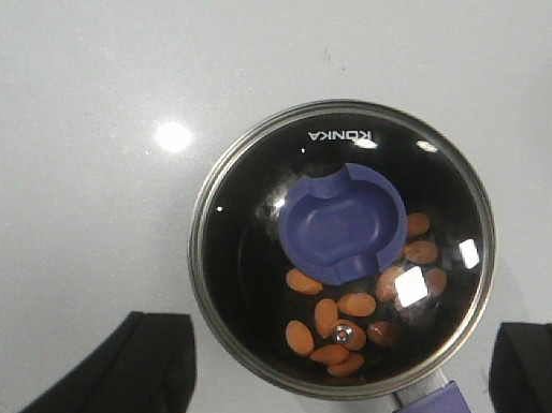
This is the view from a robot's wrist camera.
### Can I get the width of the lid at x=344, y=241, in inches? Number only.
6.7

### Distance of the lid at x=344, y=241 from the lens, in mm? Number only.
250

